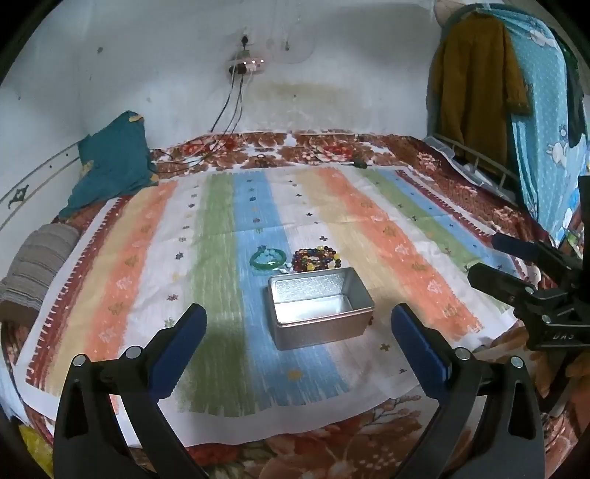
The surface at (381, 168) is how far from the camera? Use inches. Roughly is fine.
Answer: roughly 38 in
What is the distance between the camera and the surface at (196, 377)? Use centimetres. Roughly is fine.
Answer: roughly 25 cm
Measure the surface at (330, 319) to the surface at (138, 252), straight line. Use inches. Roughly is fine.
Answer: roughly 18 in
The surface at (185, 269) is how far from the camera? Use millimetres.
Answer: roughly 420 mm
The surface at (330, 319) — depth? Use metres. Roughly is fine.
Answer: roughly 0.28 m
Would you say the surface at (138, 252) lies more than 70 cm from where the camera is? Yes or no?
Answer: no
